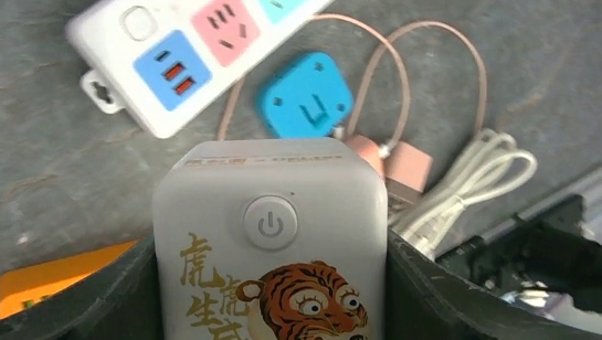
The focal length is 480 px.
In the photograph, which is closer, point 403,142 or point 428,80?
point 403,142

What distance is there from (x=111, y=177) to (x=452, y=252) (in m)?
0.343

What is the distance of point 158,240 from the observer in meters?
0.110

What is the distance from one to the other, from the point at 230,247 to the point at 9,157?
207mm

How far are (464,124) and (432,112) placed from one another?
4.6cm

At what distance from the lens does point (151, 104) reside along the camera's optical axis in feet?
0.865

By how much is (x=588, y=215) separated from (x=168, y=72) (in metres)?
0.577

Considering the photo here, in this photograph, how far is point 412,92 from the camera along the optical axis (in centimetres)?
41.1

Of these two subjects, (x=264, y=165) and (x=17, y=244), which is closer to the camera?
(x=264, y=165)

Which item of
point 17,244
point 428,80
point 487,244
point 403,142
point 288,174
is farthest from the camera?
point 487,244

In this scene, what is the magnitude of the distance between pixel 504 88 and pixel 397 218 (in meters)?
0.179

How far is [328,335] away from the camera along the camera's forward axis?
0.115 meters

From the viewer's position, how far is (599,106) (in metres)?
0.581

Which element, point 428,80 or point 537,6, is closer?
point 428,80

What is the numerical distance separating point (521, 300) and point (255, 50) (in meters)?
0.450

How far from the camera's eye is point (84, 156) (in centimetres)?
27.7

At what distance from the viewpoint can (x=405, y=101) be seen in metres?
0.390

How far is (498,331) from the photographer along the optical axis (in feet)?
0.236

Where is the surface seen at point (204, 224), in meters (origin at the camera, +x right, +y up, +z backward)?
(-0.022, -0.013, -0.109)

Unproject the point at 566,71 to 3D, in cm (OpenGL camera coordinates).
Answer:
(28.7, 10.7, -52.9)

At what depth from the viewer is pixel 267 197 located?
0.356ft

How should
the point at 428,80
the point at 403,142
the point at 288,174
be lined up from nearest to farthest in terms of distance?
the point at 288,174 → the point at 403,142 → the point at 428,80

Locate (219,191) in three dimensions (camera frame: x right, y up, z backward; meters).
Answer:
(-0.019, -0.005, -0.108)
